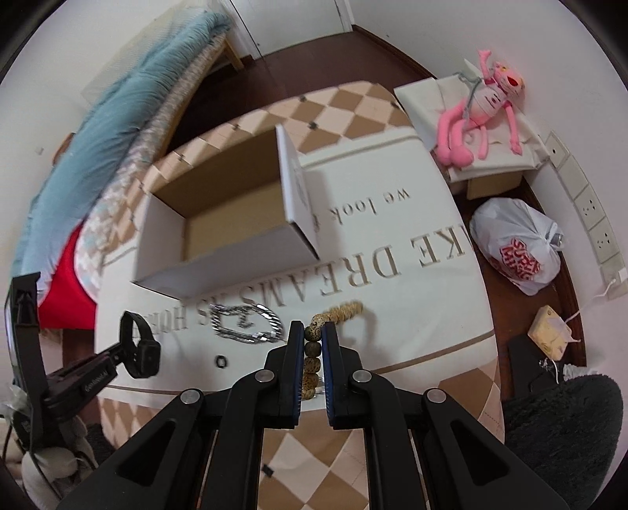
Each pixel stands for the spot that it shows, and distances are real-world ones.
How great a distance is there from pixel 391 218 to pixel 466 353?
0.139m

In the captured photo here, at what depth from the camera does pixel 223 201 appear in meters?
0.283

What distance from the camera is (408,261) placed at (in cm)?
19.9

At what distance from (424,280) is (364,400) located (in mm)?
149

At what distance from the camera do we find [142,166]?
1.646ft

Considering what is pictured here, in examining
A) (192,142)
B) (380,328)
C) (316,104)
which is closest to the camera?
(380,328)

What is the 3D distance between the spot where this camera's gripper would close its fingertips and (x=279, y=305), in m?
0.095

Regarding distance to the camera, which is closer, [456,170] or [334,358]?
[334,358]

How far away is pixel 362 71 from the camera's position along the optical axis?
104.3 centimetres

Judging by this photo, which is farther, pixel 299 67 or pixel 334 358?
pixel 299 67

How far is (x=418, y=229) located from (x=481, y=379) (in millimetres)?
145

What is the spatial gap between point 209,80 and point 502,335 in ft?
8.898

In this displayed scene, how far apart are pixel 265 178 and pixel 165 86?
0.789 metres

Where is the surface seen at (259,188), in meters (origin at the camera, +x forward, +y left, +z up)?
(0.273, 0.063, 0.093)

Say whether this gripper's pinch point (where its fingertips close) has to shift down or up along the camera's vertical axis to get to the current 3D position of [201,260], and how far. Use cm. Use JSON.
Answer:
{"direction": "up", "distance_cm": 4.2}

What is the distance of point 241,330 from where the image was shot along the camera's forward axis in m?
0.222

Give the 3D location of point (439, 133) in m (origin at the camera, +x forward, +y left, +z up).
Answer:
(0.496, -0.332, 0.346)

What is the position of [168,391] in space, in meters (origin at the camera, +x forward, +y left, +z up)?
(0.222, 0.170, -0.147)

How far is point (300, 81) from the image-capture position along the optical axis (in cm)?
114.8

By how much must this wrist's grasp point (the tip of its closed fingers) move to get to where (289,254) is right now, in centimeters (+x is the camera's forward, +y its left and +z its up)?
(7.2, 2.0, 4.7)

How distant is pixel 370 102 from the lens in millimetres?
282

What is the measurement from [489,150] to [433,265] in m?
0.553

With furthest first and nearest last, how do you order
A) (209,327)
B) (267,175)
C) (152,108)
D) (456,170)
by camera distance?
1. (152,108)
2. (456,170)
3. (267,175)
4. (209,327)

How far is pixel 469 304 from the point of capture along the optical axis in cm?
17.1

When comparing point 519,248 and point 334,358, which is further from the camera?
point 519,248

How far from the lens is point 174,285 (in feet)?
0.731

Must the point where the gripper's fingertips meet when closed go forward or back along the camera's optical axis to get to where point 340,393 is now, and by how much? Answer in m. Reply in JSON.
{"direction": "back", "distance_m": 0.060}
